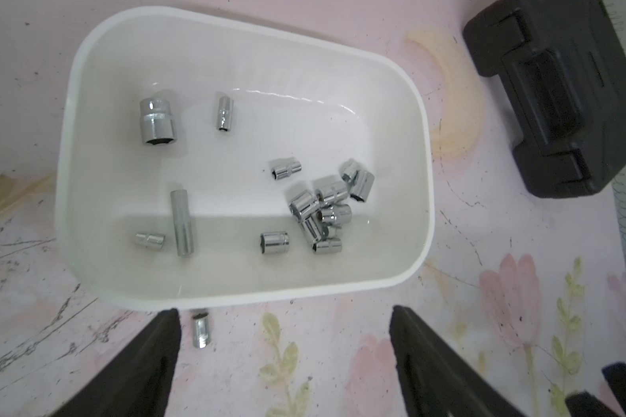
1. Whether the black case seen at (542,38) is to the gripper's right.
yes
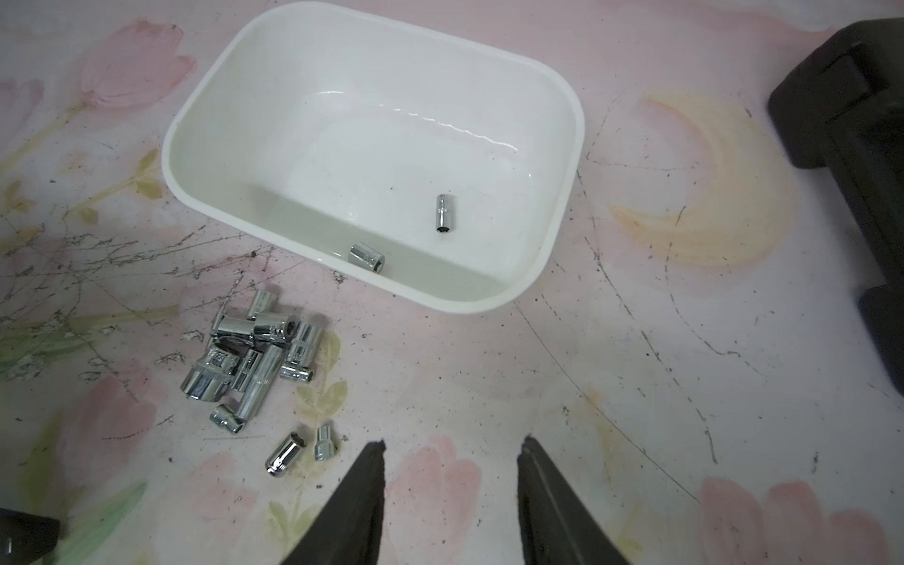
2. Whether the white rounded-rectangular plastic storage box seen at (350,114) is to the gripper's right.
no
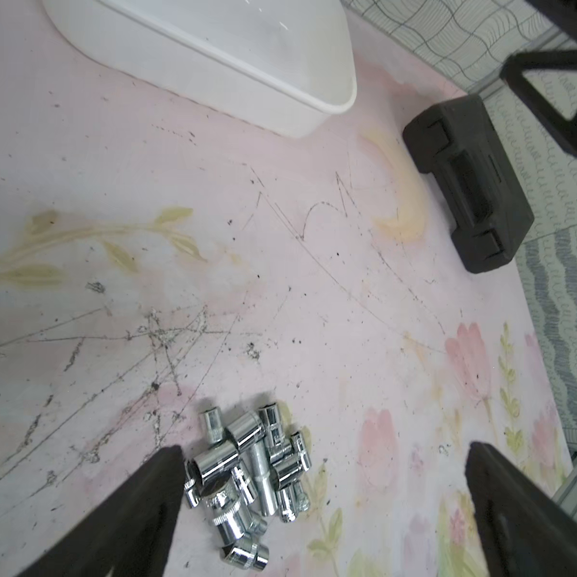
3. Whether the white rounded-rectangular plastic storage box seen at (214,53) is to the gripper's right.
no
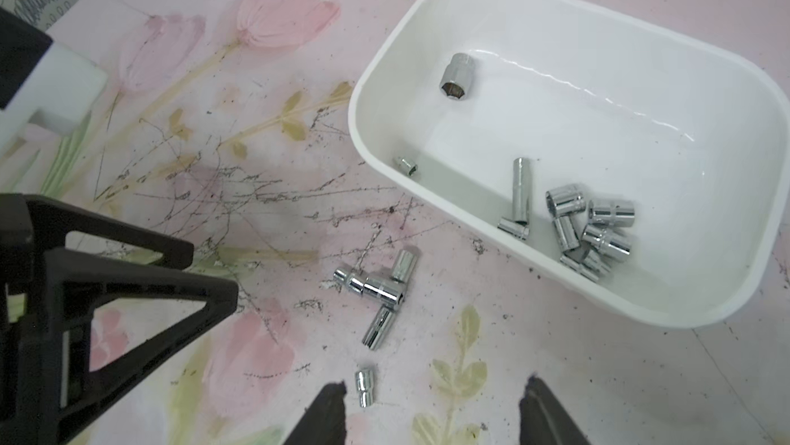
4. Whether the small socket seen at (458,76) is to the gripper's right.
yes
